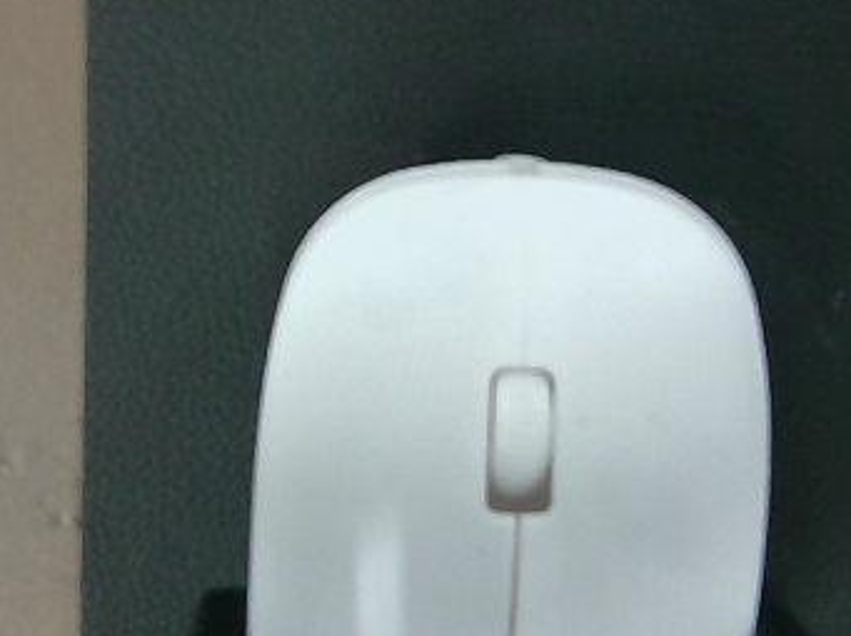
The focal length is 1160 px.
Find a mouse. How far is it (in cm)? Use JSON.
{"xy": [510, 457], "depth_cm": 13.4}
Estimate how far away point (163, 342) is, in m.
0.158
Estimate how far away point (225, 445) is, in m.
0.162
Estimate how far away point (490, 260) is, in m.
0.134
